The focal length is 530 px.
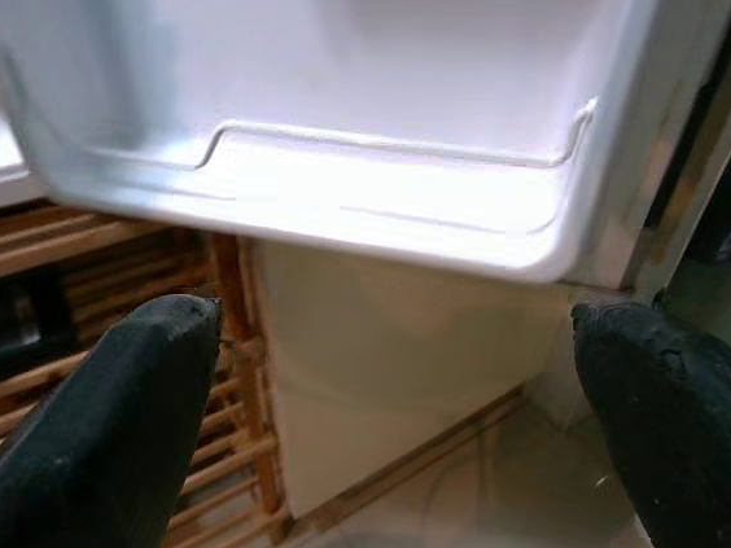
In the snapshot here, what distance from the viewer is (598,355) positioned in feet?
0.303

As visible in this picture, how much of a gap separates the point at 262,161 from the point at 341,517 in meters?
0.709

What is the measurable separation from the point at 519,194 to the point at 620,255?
0.225 feet

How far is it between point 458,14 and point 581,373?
7.81 inches

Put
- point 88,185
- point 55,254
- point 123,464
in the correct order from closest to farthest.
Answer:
point 123,464
point 88,185
point 55,254

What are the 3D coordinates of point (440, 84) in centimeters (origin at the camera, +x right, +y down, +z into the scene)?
(3.8, -9.5, 26.2)

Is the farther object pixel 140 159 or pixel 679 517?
pixel 140 159

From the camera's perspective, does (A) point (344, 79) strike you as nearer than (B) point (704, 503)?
No

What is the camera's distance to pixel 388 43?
25.9cm

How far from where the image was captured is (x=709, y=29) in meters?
0.208

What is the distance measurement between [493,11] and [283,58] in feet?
0.369

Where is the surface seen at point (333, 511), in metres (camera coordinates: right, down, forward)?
(-0.052, 0.385, 0.853)

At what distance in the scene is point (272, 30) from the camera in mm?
274

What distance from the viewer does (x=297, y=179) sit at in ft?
0.961

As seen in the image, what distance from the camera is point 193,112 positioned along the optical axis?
31.6 centimetres

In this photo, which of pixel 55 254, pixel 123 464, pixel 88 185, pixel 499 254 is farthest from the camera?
pixel 55 254

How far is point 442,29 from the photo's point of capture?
247 mm

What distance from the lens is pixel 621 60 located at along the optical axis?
0.193 meters

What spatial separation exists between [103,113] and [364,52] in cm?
17.8

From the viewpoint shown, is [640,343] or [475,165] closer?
[640,343]

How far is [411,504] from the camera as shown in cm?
85.4

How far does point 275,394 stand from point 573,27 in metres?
0.478

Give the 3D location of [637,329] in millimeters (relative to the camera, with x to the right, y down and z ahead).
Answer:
(42, 9, 82)
